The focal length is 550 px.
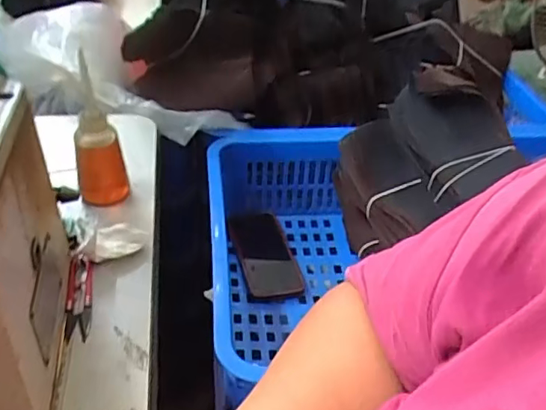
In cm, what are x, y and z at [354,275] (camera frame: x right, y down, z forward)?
(5.6, 4.9, 37.7)

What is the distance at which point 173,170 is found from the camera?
0.739 metres

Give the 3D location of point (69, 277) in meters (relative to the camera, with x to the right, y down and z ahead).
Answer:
(-0.193, 0.069, 0.520)

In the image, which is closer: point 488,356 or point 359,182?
point 488,356

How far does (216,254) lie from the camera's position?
0.617 meters

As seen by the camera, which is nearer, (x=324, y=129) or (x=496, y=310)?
(x=496, y=310)

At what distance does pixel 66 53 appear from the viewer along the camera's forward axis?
79.4 centimetres

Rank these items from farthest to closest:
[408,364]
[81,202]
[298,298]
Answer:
[298,298] → [81,202] → [408,364]

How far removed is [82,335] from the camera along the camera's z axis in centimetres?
48.0

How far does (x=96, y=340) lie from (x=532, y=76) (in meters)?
2.194

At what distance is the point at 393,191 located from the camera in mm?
749

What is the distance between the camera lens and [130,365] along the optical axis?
18.04 inches

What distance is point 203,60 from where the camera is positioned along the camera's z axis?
2.647 ft

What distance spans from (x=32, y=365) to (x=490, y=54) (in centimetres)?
92.7

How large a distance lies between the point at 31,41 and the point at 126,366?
56.8cm

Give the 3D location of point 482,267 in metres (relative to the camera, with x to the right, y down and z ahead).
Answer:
(0.096, 0.029, 0.253)

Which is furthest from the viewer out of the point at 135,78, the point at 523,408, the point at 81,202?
the point at 135,78

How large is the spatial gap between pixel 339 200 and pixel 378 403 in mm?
575

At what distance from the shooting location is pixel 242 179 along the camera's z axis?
85.7 cm

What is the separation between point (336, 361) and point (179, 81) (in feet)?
2.145

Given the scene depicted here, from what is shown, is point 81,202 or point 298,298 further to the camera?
point 298,298

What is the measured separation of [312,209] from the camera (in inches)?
34.87

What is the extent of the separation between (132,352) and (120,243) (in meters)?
0.128
